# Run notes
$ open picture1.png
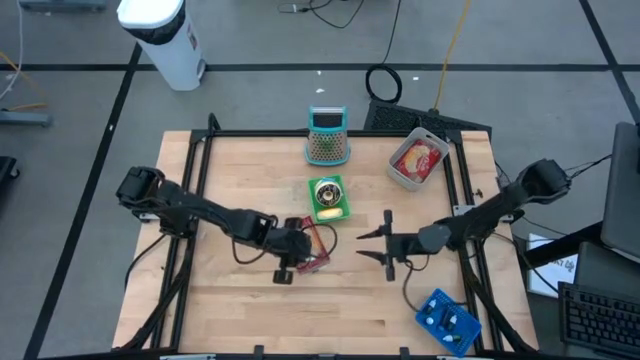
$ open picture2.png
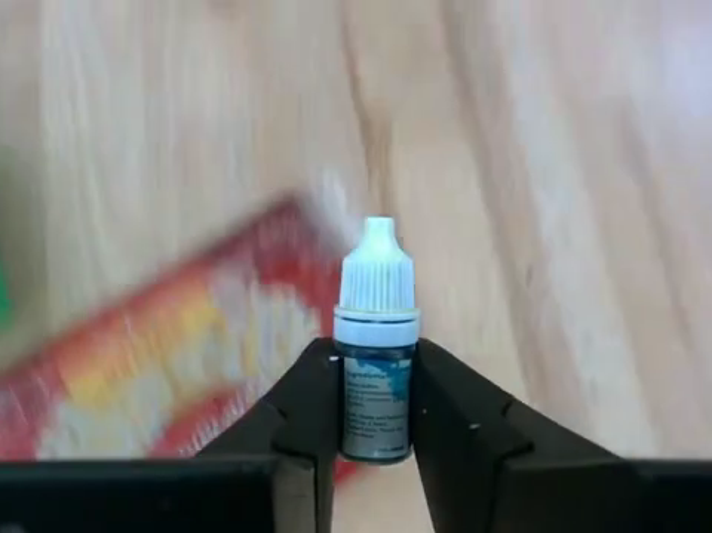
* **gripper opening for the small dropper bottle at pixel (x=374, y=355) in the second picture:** 0.016 m
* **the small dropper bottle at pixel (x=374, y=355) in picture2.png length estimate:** 0.049 m
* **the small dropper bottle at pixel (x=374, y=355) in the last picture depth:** 0.092 m
